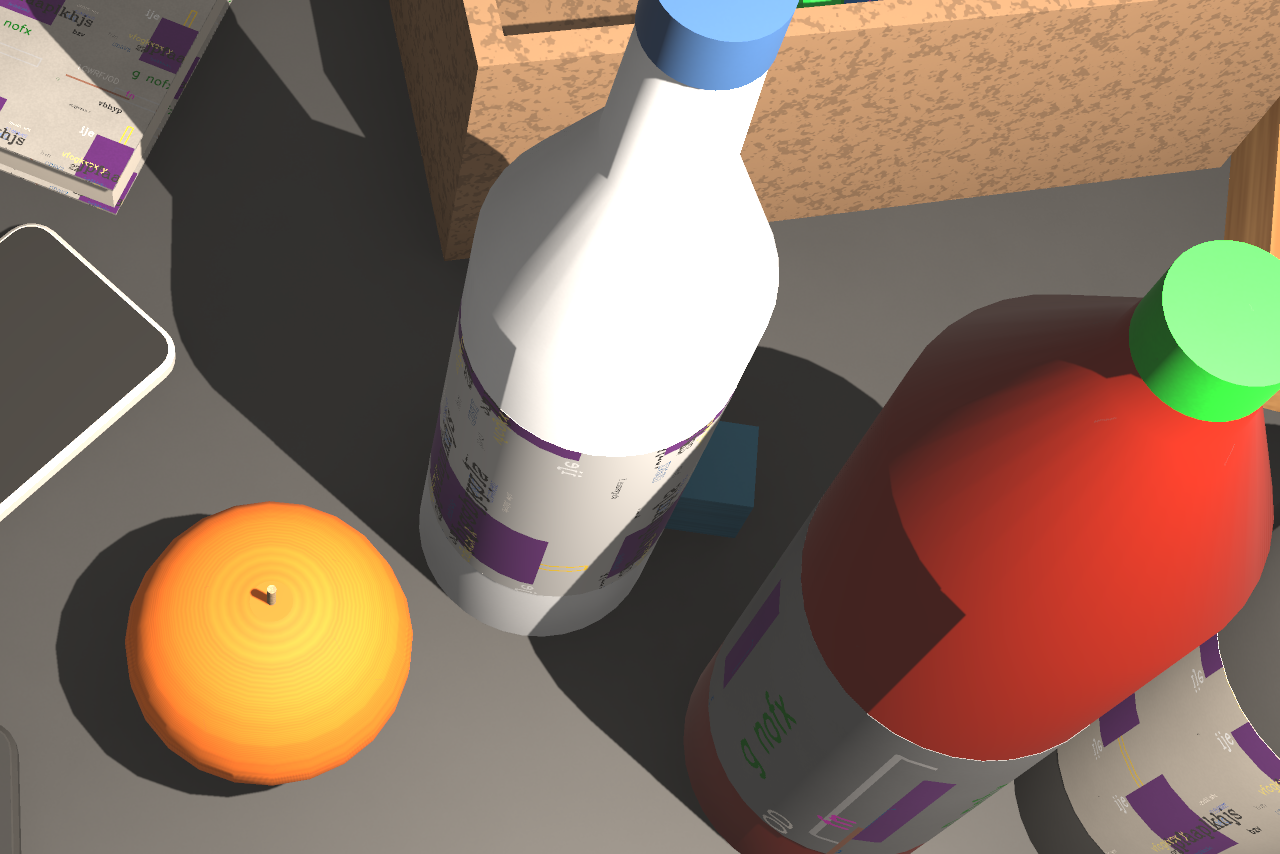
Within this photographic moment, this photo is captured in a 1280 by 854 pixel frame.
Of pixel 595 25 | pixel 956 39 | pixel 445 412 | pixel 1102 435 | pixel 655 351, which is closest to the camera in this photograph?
pixel 1102 435

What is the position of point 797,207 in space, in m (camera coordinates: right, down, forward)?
(0.056, -0.078, 0.722)

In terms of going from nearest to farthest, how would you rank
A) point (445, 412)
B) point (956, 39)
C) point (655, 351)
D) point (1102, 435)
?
point (1102, 435) → point (655, 351) → point (445, 412) → point (956, 39)

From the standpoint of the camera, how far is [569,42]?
23.60 inches

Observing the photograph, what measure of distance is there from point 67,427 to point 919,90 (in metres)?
0.295

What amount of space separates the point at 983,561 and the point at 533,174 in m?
0.141

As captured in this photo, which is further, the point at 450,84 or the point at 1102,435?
the point at 450,84

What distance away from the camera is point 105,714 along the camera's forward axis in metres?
0.617

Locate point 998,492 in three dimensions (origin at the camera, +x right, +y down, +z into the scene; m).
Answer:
(0.073, 0.013, 0.411)

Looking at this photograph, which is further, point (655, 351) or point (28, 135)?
point (28, 135)

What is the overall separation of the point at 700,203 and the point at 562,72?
0.172 m

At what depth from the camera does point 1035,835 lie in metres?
0.647

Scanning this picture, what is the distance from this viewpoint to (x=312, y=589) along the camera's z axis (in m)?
0.566

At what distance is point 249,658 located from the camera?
1.825 ft

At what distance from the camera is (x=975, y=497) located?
0.416 metres

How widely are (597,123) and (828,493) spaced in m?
0.111

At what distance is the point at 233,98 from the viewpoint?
27.97 inches

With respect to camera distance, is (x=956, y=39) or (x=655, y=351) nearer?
(x=655, y=351)

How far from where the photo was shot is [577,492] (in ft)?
1.764

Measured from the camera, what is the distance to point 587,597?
62.3 cm

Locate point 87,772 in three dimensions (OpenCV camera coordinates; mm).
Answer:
(-166, 104, 609)

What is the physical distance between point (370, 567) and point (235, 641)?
1.82 inches

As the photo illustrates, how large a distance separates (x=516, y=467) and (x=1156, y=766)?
19.6cm
